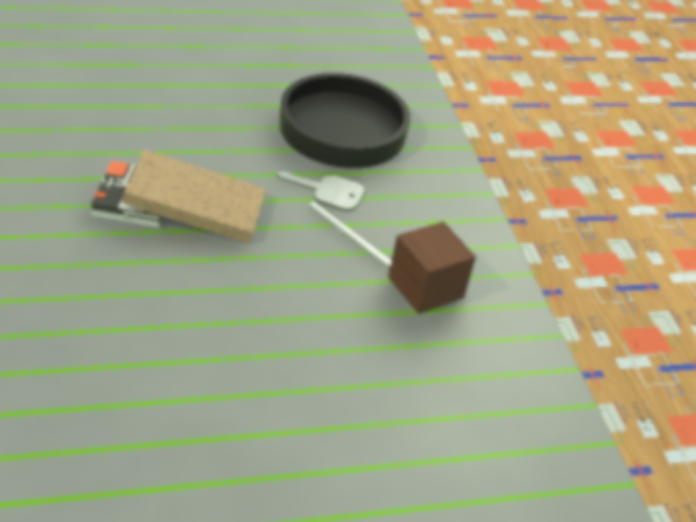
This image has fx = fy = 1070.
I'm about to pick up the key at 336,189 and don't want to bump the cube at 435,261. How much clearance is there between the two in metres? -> ~0.059 m
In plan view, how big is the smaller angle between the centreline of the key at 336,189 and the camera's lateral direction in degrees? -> ~19°
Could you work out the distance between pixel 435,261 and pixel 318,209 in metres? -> ~0.097 m
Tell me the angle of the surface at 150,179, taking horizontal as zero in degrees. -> ~10°
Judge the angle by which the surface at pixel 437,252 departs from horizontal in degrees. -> ~0°
